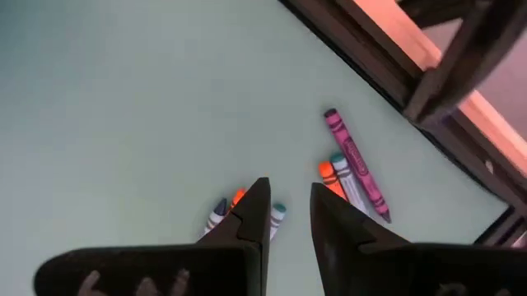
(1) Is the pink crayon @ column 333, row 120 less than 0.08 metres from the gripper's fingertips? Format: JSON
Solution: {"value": true}
